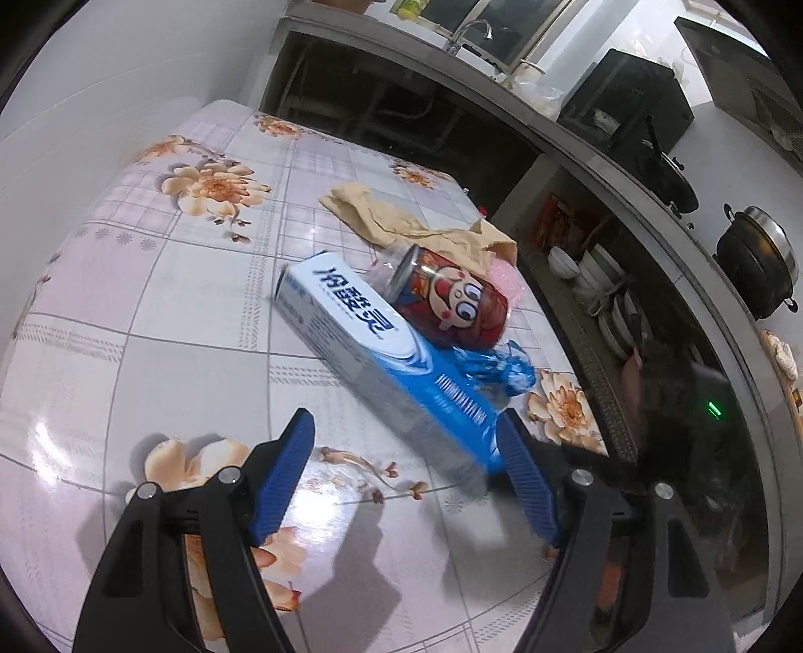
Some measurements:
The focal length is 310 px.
Input: Is the blue toothpaste box's width bigger than 4 in? Answer yes or no.
Output: no
Input: depth check: the blue toothpaste box vs the red can, which is farther
Output: red can
